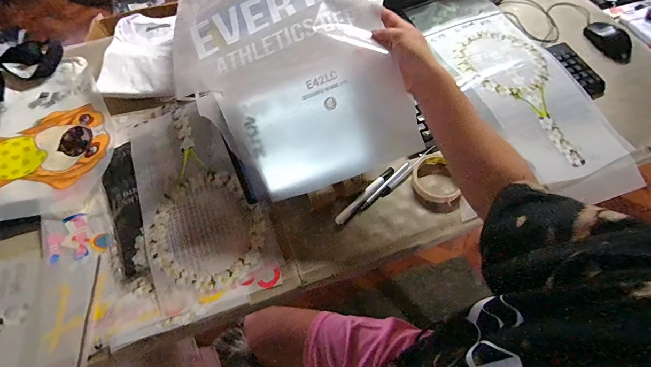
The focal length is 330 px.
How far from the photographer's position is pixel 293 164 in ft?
1.699

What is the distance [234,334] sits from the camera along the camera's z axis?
1.127 m

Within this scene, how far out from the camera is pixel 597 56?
737 mm

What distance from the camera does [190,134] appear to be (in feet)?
2.008

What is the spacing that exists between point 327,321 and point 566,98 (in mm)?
656

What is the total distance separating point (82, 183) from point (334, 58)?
50.2 cm

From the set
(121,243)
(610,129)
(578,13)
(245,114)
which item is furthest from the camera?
(578,13)

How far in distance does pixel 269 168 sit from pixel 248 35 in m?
0.229

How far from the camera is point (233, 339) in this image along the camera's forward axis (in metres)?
1.121

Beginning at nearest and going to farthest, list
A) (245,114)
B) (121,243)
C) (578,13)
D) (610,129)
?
(245,114) < (121,243) < (610,129) < (578,13)

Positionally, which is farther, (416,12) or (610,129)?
(416,12)

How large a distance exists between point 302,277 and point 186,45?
17.31 inches

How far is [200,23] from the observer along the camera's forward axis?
0.583m

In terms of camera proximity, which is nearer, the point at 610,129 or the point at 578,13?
the point at 610,129

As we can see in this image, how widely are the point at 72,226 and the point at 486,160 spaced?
668mm

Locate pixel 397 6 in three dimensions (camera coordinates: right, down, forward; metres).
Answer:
(0.181, -0.446, 0.826)

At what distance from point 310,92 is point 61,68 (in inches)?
25.61

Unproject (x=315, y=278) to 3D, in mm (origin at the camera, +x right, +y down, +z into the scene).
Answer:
(-16, 147, 506)

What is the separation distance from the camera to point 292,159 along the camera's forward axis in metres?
0.516

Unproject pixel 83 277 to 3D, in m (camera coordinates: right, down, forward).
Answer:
(-0.379, 0.148, 0.512)

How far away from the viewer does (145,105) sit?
701mm

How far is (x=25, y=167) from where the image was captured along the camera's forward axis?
0.606 m
